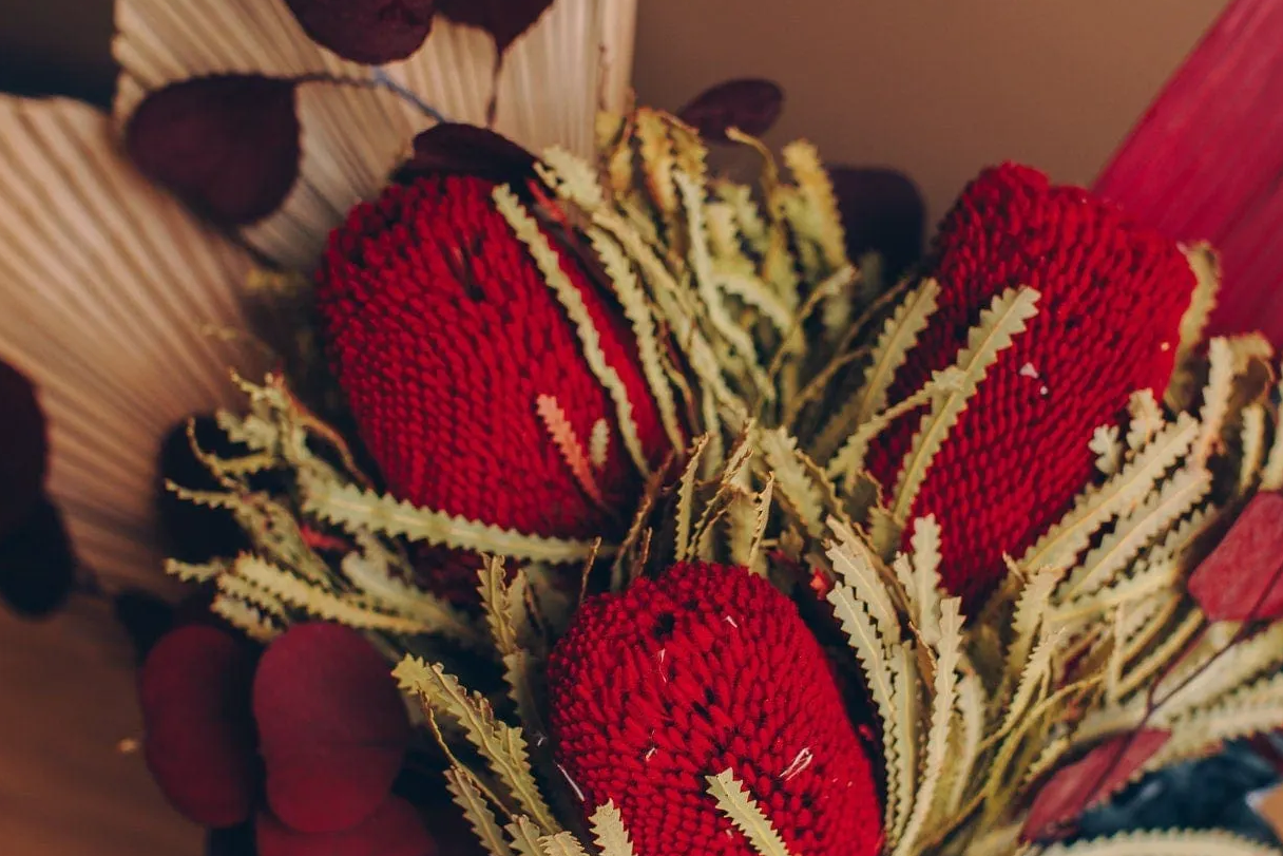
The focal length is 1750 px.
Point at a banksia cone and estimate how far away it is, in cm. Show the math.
Pixel: (1040, 366)
Edge pixels: (953, 590), (1090, 195)
Span in the image = √((1090 - 953)² + (590 - 195)²) = 418 px
Actual span ≈ 8.5 cm
Distance = focal length · actual span / span in the image = 1750 · 8.5 / 418 = 35.6 cm
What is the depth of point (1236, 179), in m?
0.398
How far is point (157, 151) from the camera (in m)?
0.388
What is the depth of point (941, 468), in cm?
35.9
